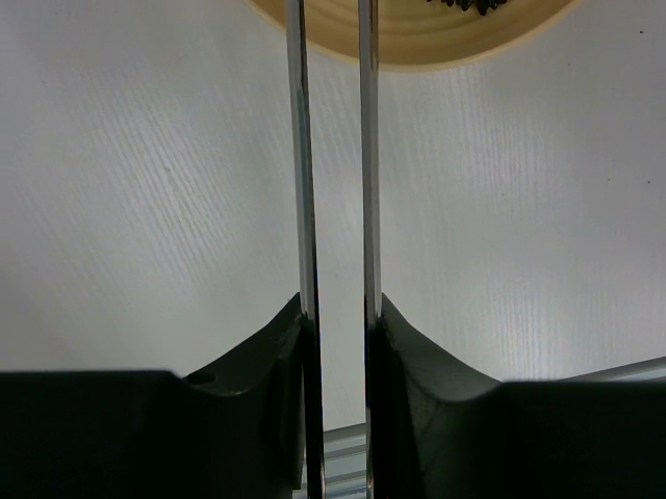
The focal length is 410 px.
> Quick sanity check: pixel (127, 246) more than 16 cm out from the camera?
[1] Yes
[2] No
[1]
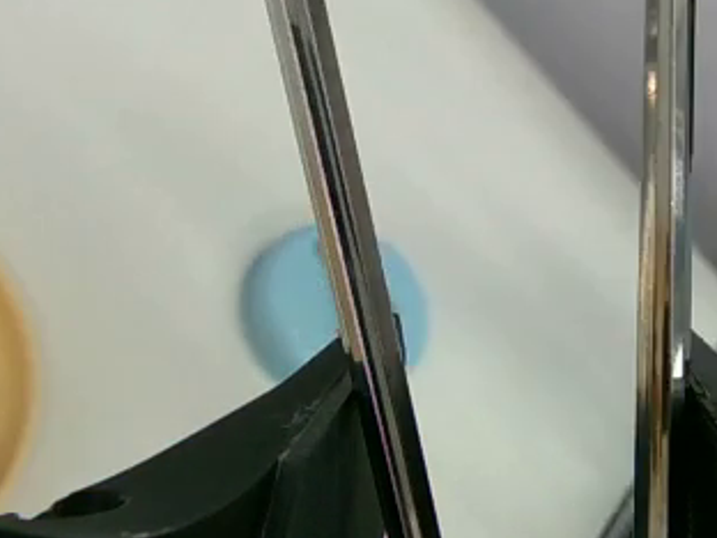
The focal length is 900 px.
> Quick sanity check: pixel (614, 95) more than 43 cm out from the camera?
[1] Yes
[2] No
[1]
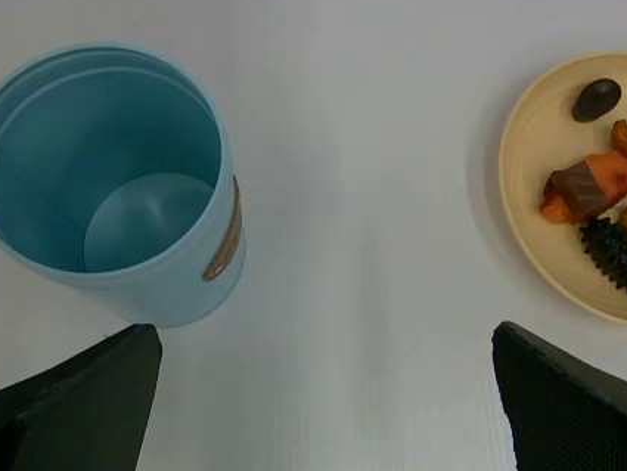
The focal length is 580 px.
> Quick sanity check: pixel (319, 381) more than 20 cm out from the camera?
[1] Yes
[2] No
[1]
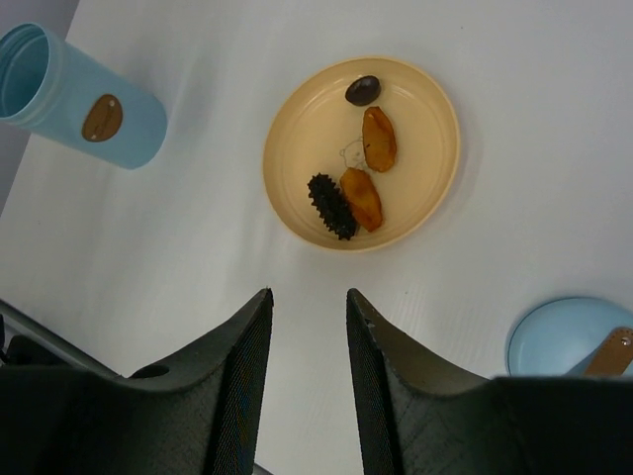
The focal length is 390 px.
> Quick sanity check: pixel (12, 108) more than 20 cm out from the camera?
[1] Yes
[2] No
[1]
